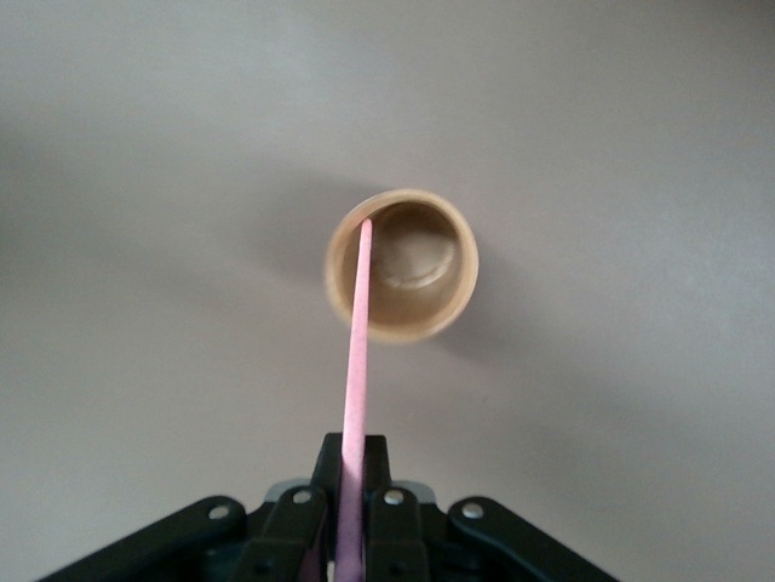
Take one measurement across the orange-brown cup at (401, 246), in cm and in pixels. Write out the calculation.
Physical span ≈ 8.3 cm
Opposite edges: (401, 189), (401, 342)
Span in the image = 342 − 189 = 153 px
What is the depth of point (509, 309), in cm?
38.4
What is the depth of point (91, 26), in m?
0.364
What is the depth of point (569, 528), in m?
0.421
